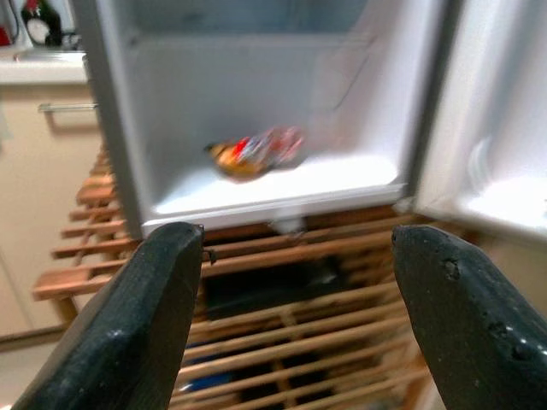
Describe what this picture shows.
A gripper's two dark fingers face an open white compartment, like a small fridge, that holds a crumpled, colourful packet and sits on a slatted wooden stand.
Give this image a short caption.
Gripper facing an open white compartment
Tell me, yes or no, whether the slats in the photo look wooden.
Yes, the slats look wooden.
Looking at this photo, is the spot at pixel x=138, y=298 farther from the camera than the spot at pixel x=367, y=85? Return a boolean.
false
